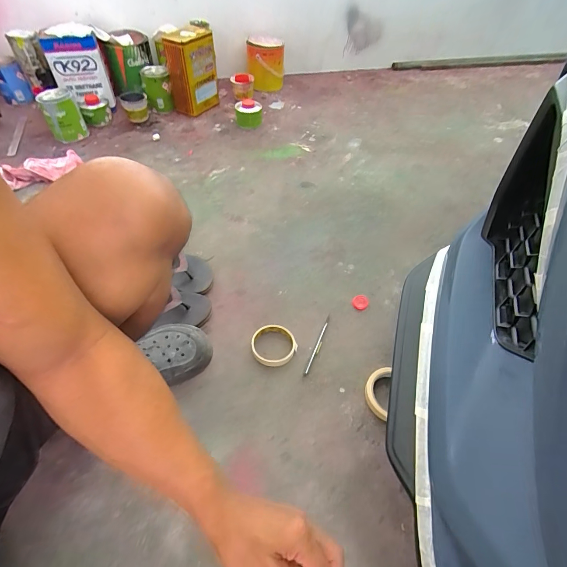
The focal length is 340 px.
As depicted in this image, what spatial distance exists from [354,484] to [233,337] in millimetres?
330

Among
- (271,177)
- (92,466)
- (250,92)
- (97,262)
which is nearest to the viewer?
(97,262)

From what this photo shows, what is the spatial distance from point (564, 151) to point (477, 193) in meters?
0.760

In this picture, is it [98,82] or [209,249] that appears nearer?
[209,249]

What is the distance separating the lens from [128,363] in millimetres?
316

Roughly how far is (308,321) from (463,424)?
397 millimetres

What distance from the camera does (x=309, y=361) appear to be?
65.9 centimetres

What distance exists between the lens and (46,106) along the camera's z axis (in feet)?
3.510

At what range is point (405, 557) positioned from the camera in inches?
18.79

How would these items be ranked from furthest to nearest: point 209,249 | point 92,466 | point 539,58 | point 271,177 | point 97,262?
1. point 539,58
2. point 271,177
3. point 209,249
4. point 92,466
5. point 97,262

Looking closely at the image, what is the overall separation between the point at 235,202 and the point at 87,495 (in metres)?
0.729

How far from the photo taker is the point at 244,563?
0.304 metres

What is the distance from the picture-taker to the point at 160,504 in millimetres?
508

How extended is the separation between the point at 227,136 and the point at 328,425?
987 mm

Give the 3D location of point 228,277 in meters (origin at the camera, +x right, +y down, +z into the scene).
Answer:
(-0.128, -0.015, 0.791)

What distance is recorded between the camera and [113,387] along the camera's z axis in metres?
0.306

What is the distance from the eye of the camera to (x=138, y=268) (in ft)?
1.107

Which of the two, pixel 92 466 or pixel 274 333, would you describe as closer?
pixel 92 466

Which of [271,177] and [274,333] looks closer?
[274,333]

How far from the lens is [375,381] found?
0.633 metres

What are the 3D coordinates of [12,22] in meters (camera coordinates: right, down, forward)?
(-0.945, -0.910, 1.192)

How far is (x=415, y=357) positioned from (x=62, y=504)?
0.560m

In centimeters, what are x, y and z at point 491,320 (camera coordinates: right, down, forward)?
(25.8, 4.6, 42.4)
